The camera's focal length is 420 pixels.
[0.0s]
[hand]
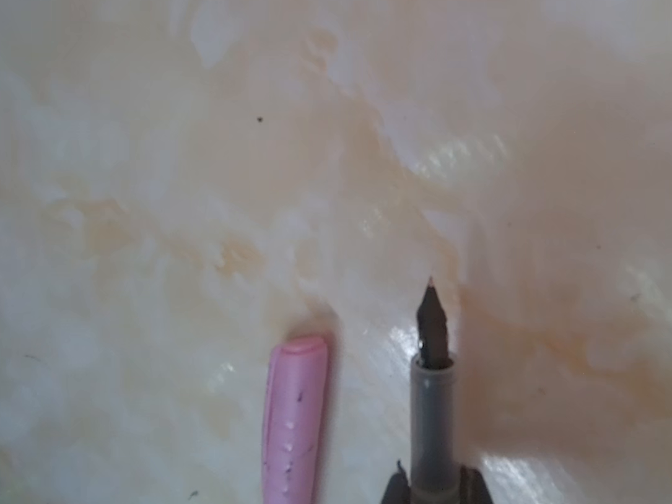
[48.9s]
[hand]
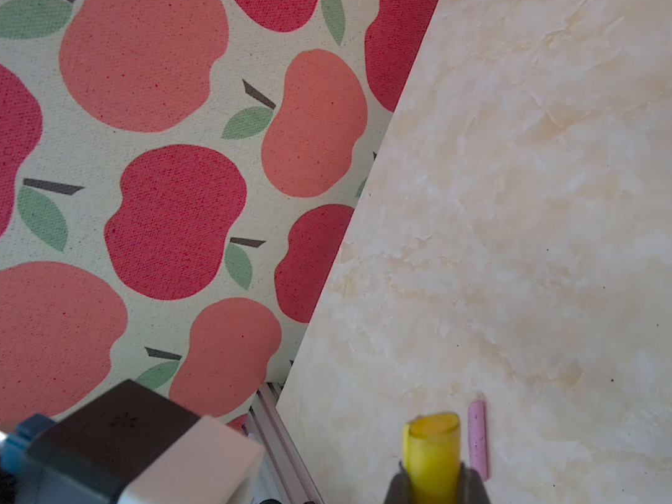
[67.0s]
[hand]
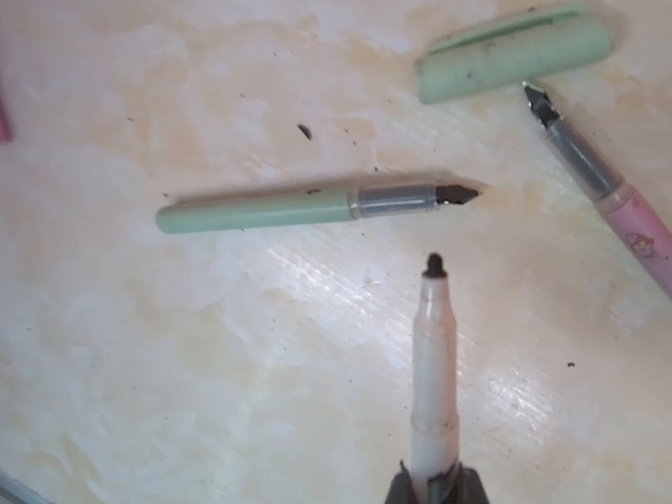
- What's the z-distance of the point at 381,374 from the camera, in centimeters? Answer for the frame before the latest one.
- Roughly 45.8 cm.
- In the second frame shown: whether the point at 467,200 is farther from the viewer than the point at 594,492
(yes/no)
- yes
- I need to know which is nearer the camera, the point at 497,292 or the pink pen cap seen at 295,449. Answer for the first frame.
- Should be the point at 497,292.
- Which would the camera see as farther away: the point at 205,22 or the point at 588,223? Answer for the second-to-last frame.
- Looks like the point at 205,22.
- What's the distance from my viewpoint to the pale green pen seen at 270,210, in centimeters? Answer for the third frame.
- Approximately 15.9 cm.
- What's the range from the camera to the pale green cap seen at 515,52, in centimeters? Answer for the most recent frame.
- About 11.3 cm.
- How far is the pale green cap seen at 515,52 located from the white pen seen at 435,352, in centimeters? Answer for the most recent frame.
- 8.8 cm or so.
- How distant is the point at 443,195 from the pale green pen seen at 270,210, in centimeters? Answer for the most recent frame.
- Around 6.3 cm, point to point.
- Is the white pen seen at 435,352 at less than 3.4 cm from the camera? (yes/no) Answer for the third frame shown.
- no
